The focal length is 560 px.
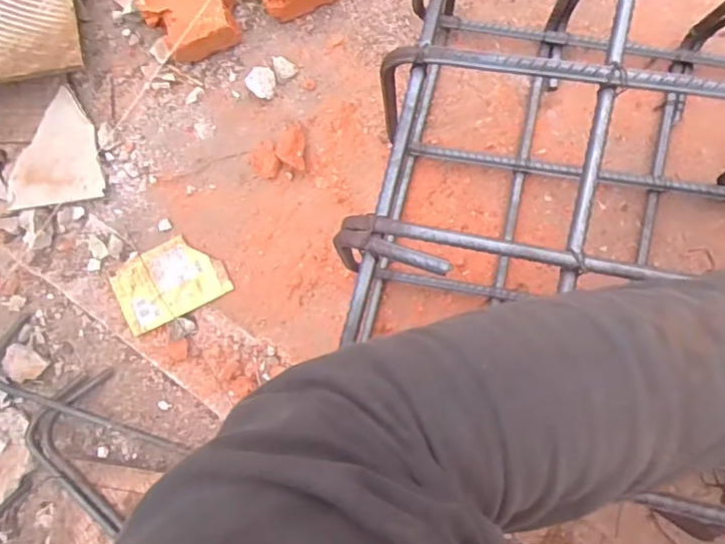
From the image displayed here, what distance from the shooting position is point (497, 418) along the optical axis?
0.573 ft

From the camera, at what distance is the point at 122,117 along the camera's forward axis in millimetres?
553

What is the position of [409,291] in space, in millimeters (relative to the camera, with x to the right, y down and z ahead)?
(44, 18, 540)

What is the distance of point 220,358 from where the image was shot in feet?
1.76

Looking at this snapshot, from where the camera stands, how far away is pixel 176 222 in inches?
21.43

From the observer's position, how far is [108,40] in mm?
565

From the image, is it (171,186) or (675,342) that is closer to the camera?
(675,342)

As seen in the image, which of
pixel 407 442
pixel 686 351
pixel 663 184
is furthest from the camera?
pixel 663 184

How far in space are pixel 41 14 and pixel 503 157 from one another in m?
0.46

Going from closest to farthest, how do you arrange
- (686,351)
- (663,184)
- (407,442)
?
1. (407,442)
2. (686,351)
3. (663,184)

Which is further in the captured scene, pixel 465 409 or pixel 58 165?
pixel 58 165

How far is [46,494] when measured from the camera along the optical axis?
0.53 meters

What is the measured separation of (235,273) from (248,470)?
0.40 m

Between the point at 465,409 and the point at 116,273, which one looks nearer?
the point at 465,409

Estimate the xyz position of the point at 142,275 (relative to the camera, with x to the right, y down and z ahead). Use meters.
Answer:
(-0.215, 0.003, 0.544)

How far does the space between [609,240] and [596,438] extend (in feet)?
1.26

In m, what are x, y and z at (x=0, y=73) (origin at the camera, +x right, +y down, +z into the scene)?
(-0.333, -0.182, 0.503)

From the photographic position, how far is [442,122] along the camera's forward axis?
0.55m

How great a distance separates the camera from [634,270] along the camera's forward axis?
0.32 m

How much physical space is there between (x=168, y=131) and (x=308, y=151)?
0.14 m

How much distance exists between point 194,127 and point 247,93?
63 mm

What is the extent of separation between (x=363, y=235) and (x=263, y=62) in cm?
30.7

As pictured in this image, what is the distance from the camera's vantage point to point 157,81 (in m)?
0.55
